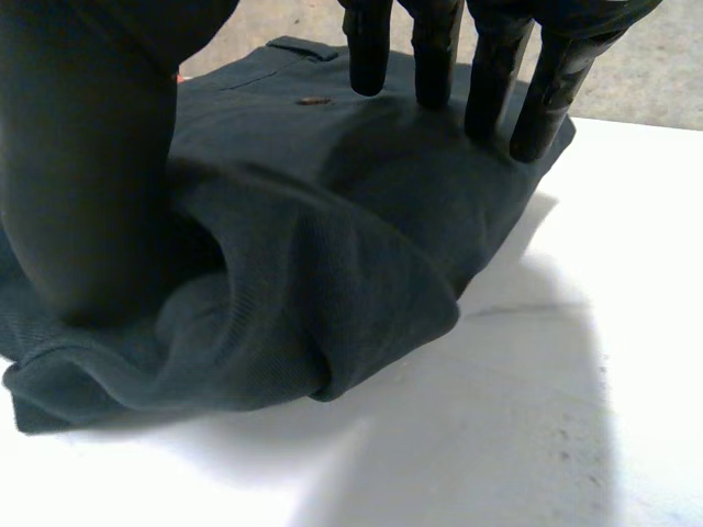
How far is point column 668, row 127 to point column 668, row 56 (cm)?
8.1 centimeters
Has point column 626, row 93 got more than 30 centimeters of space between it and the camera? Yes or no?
yes
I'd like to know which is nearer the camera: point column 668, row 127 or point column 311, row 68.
point column 311, row 68
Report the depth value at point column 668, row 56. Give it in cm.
49.3 centimeters
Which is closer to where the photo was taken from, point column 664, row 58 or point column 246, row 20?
point column 664, row 58
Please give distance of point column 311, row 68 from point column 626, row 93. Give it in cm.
48.4 centimeters
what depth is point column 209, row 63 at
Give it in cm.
80.2 centimeters
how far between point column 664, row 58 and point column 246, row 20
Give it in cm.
61.2 centimeters
